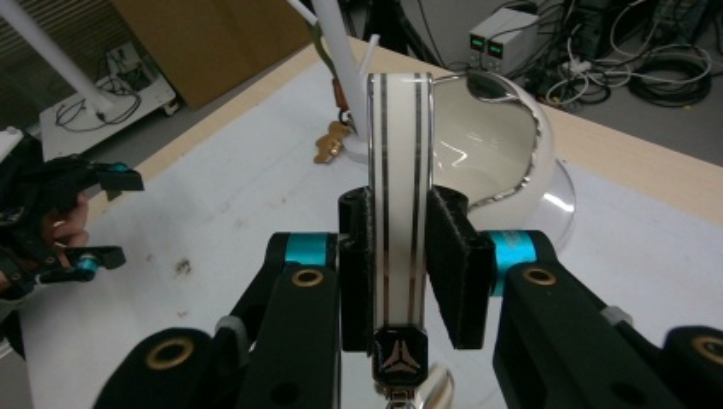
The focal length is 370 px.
What's the length of the vector from the spot at pixel 415,24 to the spot at pixel 46,367? Answer in inches. A rough figure will do. Number only. -> 76
What depth does the camera see the spot at pixel 491,87 at? Answer in inches. A rough figure will do. Number only. -> 11
Which is nearer to us in this shot, the spot at pixel 99,312 or the spot at pixel 415,24? -> spot at pixel 99,312
whats closer to the camera the spot at pixel 52,60 or the spot at pixel 548,198 -> spot at pixel 548,198
Let me check the distance from the spot at pixel 57,275 to the spot at pixel 548,198. Answer in inches. A rough figure will do. Number only. -> 16
